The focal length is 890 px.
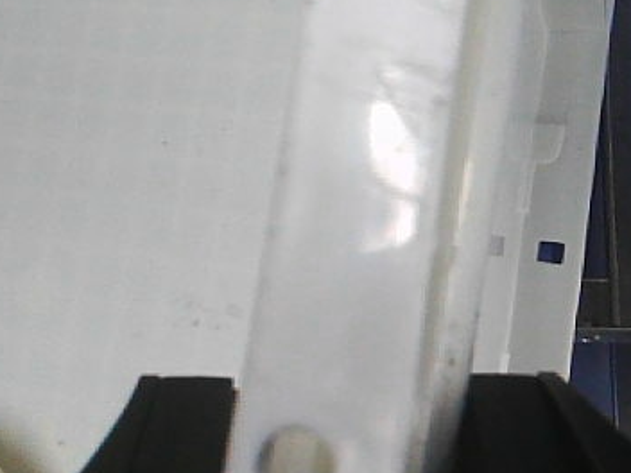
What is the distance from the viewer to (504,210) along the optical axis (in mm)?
237

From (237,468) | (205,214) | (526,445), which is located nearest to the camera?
(237,468)

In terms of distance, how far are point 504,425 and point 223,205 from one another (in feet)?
0.79

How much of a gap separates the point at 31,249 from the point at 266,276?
0.30 metres

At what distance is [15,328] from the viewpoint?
1.155 feet

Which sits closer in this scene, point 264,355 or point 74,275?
point 264,355

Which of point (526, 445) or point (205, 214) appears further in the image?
point (205, 214)

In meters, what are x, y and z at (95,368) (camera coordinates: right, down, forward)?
(-0.083, 0.050, 0.339)

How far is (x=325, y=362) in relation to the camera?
7.6 centimetres

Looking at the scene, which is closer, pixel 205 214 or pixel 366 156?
pixel 366 156

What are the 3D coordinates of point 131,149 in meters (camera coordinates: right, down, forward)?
(-0.072, -0.034, 0.346)

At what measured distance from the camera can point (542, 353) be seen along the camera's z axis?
0.24 m

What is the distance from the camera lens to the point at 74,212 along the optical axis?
0.35 meters

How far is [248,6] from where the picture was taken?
13.19 inches

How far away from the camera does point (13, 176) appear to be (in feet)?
1.19

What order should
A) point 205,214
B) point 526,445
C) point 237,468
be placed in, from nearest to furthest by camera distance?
point 237,468
point 526,445
point 205,214

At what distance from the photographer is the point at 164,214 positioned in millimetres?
338

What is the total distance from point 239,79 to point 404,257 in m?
0.27

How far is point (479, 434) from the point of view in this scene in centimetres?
9.7

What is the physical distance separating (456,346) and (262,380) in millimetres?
22

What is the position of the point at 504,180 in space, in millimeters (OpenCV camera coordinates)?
(48, -14, 223)

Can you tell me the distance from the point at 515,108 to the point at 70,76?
0.651 ft
